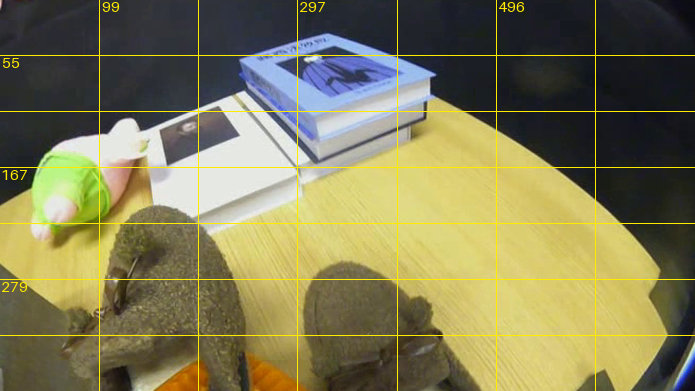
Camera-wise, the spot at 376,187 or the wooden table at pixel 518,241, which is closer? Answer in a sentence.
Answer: Between the spot at 376,187 and the wooden table at pixel 518,241, the one more in the foreground is the wooden table at pixel 518,241.
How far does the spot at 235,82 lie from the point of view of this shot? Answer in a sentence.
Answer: From the lens, the spot at 235,82 is about 67.9 cm away.
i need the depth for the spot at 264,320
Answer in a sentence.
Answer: The range from the camera to the spot at 264,320 is 26.5 cm.
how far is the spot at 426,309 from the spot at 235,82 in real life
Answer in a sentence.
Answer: distance from the spot at 235,82 to the spot at 426,309 is roughly 66.0 cm
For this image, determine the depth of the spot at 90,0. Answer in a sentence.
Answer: From the lens, the spot at 90,0 is about 41.0 cm away.
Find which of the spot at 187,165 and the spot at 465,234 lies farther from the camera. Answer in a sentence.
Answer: For the spot at 187,165 versus the spot at 465,234, the deeper object is the spot at 187,165.
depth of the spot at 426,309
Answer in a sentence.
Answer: The range from the camera to the spot at 426,309 is 19.4 cm.
